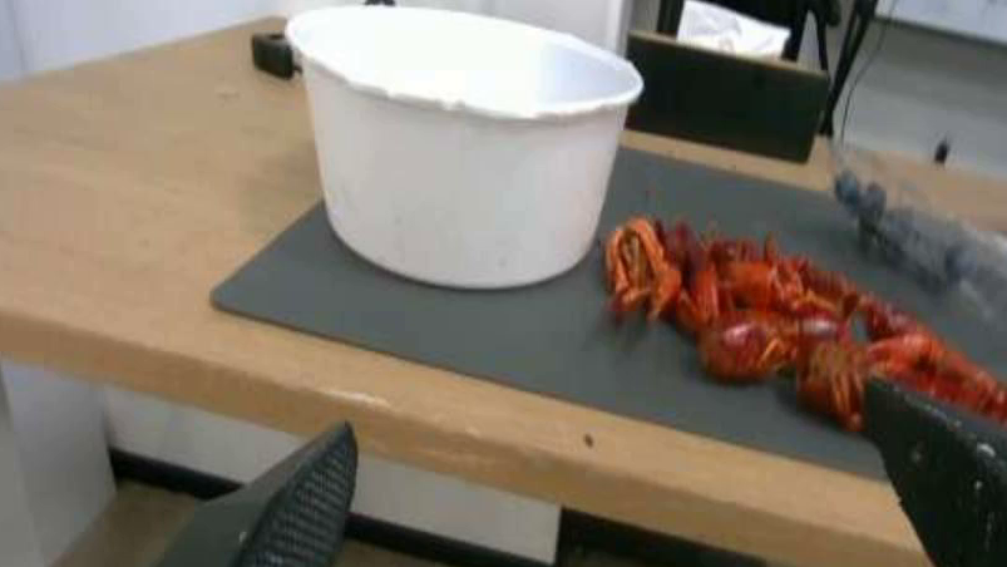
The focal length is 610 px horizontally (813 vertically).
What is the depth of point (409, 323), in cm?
34.7
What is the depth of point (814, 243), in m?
0.518
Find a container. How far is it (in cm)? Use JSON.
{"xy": [465, 127], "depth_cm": 31.9}
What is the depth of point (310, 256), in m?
0.385
